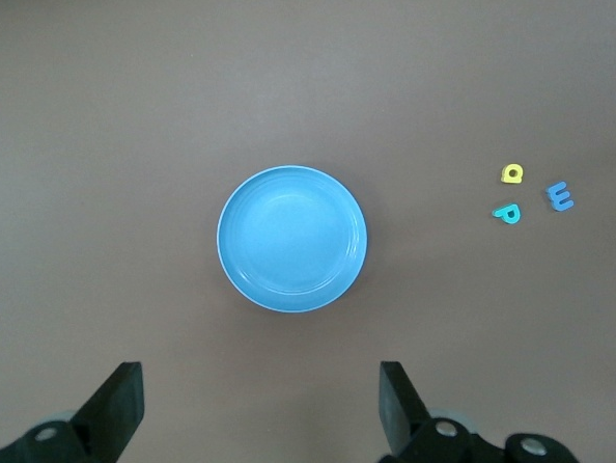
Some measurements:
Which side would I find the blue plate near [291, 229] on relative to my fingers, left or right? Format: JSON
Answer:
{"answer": "right"}
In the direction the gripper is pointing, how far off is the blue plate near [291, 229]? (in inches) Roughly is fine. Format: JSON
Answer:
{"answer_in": 15}
